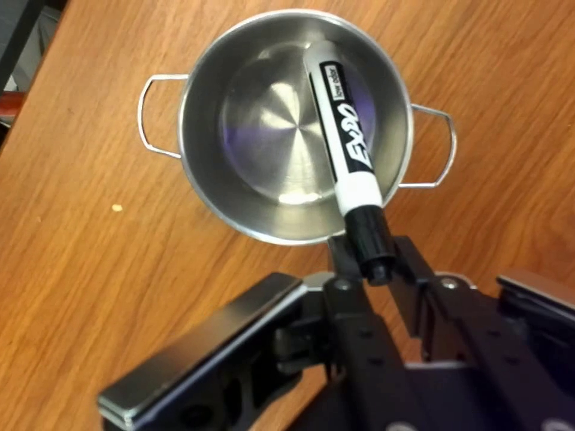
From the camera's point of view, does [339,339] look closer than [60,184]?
Yes

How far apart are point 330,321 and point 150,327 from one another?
199mm

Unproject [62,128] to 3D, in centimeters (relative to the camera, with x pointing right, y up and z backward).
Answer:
(-12.8, 5.0, -25.4)

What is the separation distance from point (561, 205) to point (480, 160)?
0.176 ft

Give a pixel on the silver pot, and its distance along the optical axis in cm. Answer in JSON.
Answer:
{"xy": [260, 156], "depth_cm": 23.0}

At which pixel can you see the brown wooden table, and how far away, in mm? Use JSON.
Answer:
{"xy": [66, 270], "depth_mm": 273}

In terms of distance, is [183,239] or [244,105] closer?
[244,105]

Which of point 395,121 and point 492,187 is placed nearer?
point 395,121

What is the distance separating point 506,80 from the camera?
229 millimetres

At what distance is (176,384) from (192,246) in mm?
182

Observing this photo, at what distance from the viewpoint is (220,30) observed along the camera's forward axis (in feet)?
0.775

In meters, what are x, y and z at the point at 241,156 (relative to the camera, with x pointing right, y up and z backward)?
(-0.024, 0.031, -0.230)

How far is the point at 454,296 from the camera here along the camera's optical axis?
114mm

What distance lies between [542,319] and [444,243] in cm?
14.9

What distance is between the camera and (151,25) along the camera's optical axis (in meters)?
0.238

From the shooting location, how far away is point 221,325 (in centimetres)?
10.8

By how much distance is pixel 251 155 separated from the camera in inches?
9.07

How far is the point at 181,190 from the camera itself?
25.8cm

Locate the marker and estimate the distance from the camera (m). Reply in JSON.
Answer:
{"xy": [344, 137], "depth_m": 0.171}

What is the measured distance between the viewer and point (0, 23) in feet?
0.869
